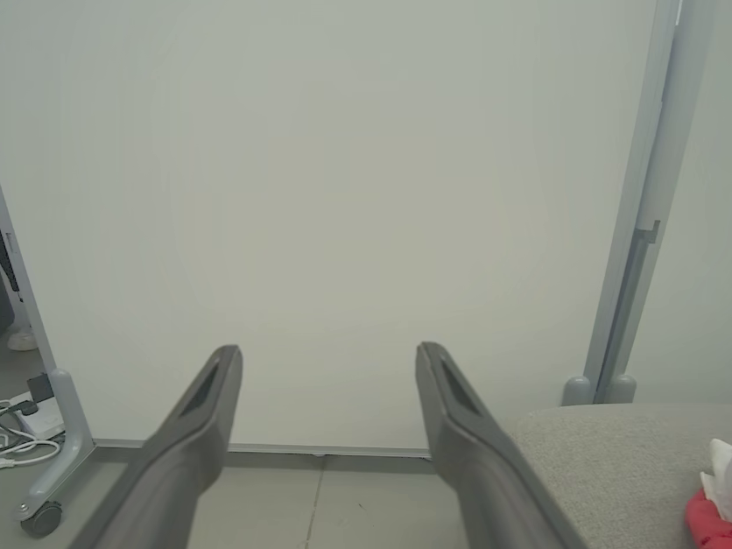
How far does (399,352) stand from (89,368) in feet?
1.91

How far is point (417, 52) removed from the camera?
1.985ft

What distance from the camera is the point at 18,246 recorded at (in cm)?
68.0

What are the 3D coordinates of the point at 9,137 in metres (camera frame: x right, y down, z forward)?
(-0.550, -0.215, 0.627)

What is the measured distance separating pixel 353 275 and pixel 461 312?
0.19 m

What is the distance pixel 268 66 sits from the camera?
60.6cm

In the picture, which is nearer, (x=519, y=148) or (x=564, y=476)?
(x=564, y=476)

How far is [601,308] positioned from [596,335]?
1.88 inches

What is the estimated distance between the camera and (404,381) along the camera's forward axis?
0.76m

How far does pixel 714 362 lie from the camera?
0.74 meters

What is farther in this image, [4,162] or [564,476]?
[4,162]

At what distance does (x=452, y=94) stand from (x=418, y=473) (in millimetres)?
683

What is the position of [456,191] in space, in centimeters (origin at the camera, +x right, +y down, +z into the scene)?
(13.0, -12.0, 66.1)

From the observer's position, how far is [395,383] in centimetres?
75.9

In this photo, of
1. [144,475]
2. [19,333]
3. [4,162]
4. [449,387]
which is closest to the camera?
[144,475]

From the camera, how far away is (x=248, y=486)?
79.9 centimetres

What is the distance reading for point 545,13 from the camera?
59.3 centimetres

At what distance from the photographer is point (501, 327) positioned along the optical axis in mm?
728

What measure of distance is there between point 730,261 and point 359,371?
0.59m

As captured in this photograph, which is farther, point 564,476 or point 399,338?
point 399,338

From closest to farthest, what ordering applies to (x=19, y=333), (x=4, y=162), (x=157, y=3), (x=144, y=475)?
(x=144, y=475)
(x=157, y=3)
(x=4, y=162)
(x=19, y=333)

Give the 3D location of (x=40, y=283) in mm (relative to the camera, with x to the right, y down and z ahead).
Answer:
(-570, 13, 701)

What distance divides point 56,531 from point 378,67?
0.94 metres
